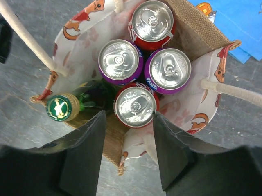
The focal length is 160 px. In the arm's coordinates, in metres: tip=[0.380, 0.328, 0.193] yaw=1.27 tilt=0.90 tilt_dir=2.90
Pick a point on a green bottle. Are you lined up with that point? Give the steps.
Green bottle: pixel (61, 106)
Where the gripper would land if lowered vertically: (132, 111)
Offset right in the picture ≈ -0.059 m
Offset up in the picture ≈ 0.008 m
Picture right, in the arm's axes = (cos(yaw), sin(yaw)) = (cos(1.27), sin(1.27)) = (0.296, 0.955)
Picture up, in the arm's axes = (-sin(yaw), cos(yaw)) = (-0.955, 0.296)
Move = offset right * picture right + offset up * picture up = -0.059 * (0.296, 0.955) + 0.008 * (-0.955, 0.296) = (-0.025, -0.054) m
Target = tip + move = (0.380, 0.328) + (-0.025, -0.054) = (0.355, 0.274) m
Length of the move = sqrt((-0.025)^2 + (-0.054)^2) = 0.060 m
Lined up (within 0.02 m)? 0.060 >= 0.02, so no
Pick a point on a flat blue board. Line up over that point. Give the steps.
Flat blue board: pixel (233, 20)
Where the gripper would land if lowered vertically: (132, 111)
Offset right in the picture ≈ 0.183 m
Offset up in the picture ≈ 0.163 m
Picture right, in the arm's axes = (cos(yaw), sin(yaw)) = (cos(1.27), sin(1.27)) = (0.296, 0.955)
Picture up, in the arm's axes = (-sin(yaw), cos(yaw)) = (-0.955, 0.296)
Move = offset right * picture right + offset up * picture up = 0.183 * (0.296, 0.955) + 0.163 * (-0.955, 0.296) = (-0.101, 0.223) m
Target = tip + move = (0.380, 0.328) + (-0.101, 0.223) = (0.279, 0.551) m
Length of the move = sqrt((-0.101)^2 + 0.223^2) = 0.245 m
Already lined up (within 0.02 m)? 0.245 >= 0.02, so no
